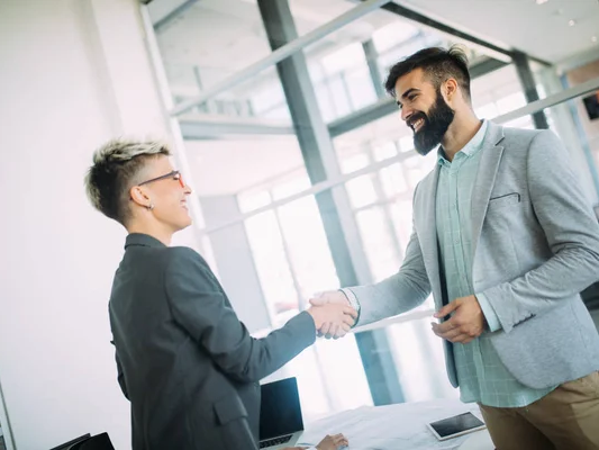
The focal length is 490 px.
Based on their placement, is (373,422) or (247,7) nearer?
(373,422)

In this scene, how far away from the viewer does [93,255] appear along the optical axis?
11.4 feet

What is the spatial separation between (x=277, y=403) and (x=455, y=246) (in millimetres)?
1201

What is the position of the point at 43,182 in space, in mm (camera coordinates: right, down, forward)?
(-1734, -285, 3336)

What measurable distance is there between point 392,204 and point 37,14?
2924mm

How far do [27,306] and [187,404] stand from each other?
2239 mm

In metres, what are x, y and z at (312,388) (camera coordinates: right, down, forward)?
(0.10, 1.24, 3.73)

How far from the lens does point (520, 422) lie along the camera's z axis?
1497 mm

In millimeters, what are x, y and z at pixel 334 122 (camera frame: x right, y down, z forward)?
(241, -710, 3405)

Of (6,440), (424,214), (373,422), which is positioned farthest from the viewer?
(6,440)

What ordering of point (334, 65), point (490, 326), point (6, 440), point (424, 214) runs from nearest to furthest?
1. point (490, 326)
2. point (424, 214)
3. point (6, 440)
4. point (334, 65)

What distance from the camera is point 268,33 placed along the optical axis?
368 cm

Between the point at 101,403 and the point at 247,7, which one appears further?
the point at 247,7

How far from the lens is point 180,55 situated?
4.17 meters

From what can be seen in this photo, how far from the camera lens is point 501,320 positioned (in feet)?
4.46

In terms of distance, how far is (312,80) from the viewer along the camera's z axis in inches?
138

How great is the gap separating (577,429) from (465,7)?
2.19m

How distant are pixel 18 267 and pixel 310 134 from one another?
6.91 ft

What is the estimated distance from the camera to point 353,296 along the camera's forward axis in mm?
1959

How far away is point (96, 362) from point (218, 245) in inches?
51.4

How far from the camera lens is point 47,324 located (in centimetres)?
311

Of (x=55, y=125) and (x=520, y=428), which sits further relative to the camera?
(x=55, y=125)

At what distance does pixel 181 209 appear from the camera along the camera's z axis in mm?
1621
